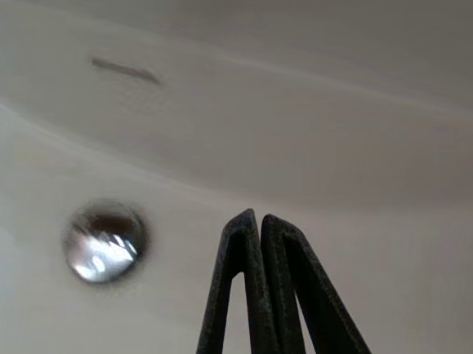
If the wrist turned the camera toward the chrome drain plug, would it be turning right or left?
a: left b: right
a
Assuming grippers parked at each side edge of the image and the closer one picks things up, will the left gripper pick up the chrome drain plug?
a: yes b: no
a
